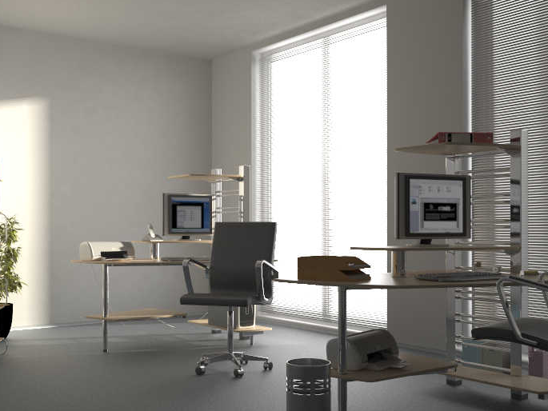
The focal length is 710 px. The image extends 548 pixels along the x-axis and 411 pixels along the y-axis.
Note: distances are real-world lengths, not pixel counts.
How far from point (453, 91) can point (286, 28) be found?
7.11ft

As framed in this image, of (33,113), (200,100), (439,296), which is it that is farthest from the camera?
(200,100)

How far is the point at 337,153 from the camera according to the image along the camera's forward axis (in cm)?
692

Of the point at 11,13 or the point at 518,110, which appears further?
the point at 11,13

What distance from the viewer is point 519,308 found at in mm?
4119

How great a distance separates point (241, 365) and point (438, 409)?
169cm

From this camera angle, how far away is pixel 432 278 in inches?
138

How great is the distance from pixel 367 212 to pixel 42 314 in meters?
3.42

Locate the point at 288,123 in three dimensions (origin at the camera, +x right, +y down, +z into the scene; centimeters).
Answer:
(15, -84, 734)

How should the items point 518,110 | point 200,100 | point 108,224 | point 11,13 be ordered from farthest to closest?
point 200,100
point 108,224
point 11,13
point 518,110

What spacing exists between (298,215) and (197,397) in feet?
11.4

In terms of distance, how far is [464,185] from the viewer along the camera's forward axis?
165 inches

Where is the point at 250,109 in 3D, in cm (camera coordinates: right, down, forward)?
(-25, -104, 777)

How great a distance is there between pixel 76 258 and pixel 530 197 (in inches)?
178

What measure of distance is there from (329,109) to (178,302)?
2.81 metres

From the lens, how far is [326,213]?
7.00m

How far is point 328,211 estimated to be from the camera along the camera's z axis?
22.4ft

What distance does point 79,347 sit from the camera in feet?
19.3

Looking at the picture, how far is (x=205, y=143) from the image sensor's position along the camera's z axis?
833 cm

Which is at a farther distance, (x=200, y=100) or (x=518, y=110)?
(x=200, y=100)

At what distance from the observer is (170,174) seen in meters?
8.04

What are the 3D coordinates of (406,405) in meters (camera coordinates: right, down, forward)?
(0.74, 1.12, 3.96)

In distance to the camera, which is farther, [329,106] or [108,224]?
[108,224]
